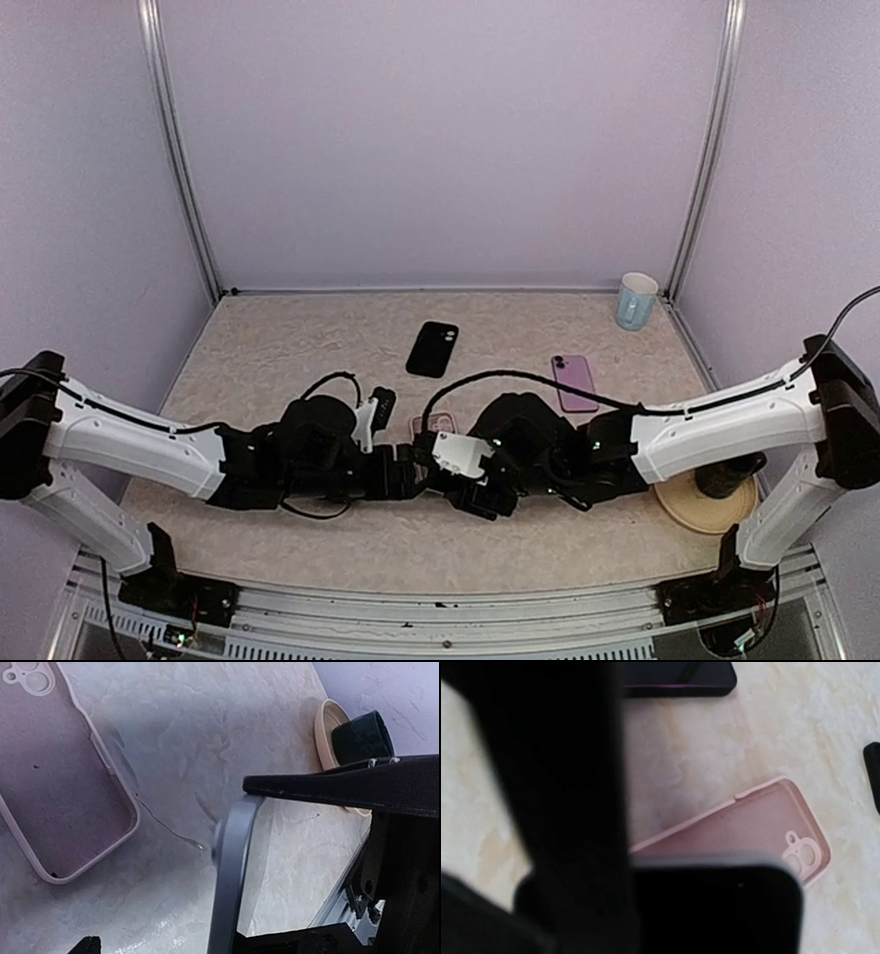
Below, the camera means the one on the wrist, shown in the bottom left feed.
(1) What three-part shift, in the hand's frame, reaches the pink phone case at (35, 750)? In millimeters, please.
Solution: 98 mm to the left, 36 mm up and 104 mm forward, relative to the hand.
